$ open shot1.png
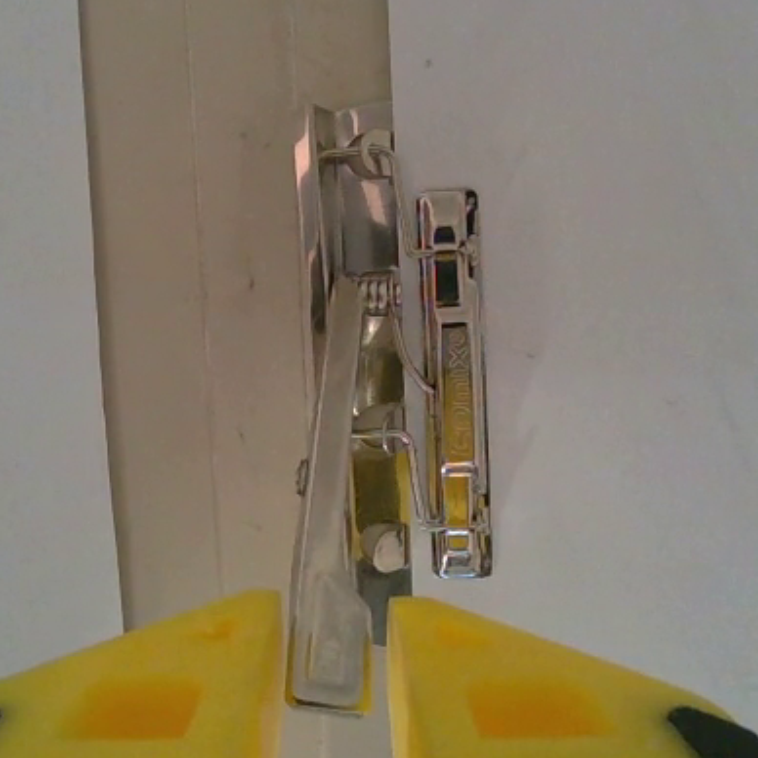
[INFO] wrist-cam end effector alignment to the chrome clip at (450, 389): right by 2.0 centimeters, then up by 0.5 centimeters
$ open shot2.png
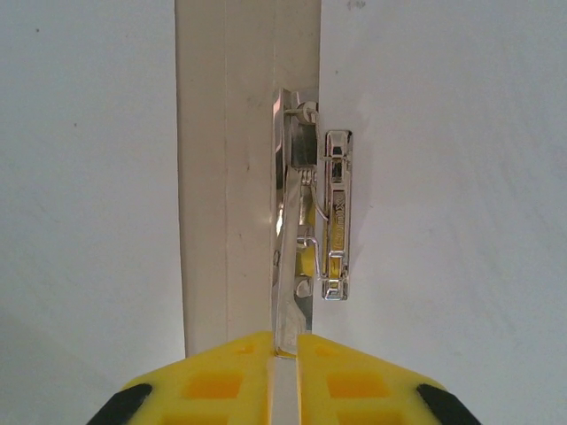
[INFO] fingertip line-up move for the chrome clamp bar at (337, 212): right by 2.1 centimeters, then up by 1.3 centimeters
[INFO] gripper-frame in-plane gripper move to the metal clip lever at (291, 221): right by 0.2 centimeters, then up by 0.9 centimeters
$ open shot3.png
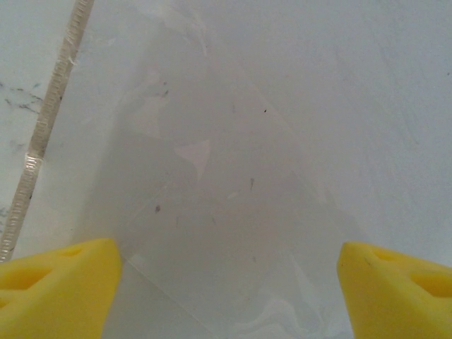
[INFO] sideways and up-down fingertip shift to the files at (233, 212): right by 0.2 centimeters, then up by 0.1 centimeters
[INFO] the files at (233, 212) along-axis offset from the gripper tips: 2.2 centimeters
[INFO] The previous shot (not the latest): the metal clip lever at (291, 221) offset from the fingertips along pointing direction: 6.0 centimeters
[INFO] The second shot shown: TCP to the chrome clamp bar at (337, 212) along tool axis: 6.0 centimeters
